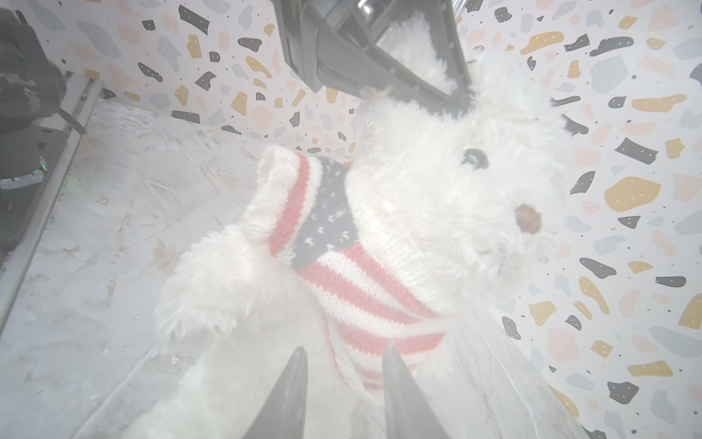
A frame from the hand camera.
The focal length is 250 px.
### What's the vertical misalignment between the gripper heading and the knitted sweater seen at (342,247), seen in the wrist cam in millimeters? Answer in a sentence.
Go 27 mm up.

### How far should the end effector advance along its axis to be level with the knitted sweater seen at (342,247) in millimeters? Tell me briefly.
30 mm in the pointing direction.

